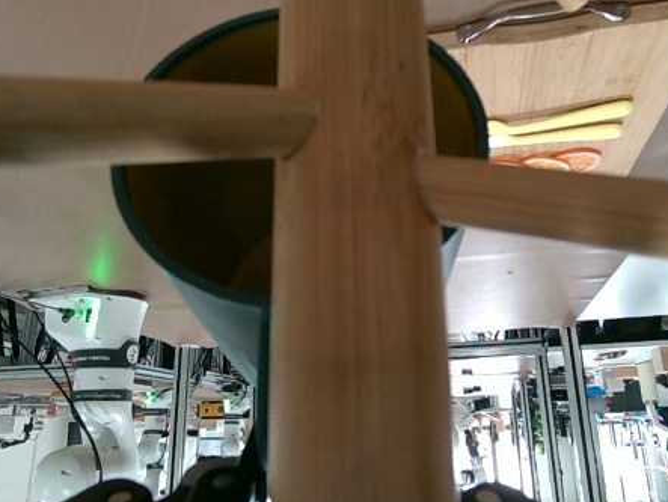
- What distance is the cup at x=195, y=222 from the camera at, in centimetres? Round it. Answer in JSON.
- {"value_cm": 16}
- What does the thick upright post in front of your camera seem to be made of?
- It seems to be made of wood.
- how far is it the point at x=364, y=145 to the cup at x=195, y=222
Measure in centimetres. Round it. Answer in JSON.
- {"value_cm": 9}
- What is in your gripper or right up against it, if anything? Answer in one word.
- Rack
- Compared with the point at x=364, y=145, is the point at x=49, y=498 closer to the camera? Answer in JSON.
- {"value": false}
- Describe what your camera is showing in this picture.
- A wooden post with side pegs fills the middle of the view in front of a dark-rimmed container, with yellow-handled utensils and orange slices on a wooden board at the upper right and a white robot arm and metal frames in the background.
